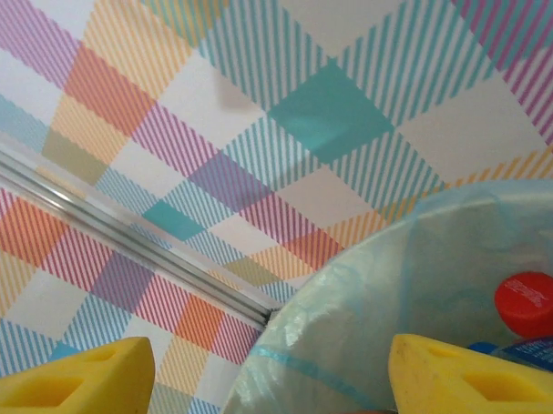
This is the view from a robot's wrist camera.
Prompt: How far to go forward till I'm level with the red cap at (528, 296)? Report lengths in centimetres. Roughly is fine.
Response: Estimated 7 cm.

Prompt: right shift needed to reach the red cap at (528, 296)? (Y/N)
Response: Y

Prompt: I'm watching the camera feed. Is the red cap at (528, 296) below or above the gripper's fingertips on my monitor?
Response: The red cap at (528, 296) appears above the gripper's fingertips in the 2D image.

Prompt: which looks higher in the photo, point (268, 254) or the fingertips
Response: Point (268, 254) is higher in the photo.

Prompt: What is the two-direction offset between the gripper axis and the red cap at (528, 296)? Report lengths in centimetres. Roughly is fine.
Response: You'd move 13 cm to the right and 4 cm down.

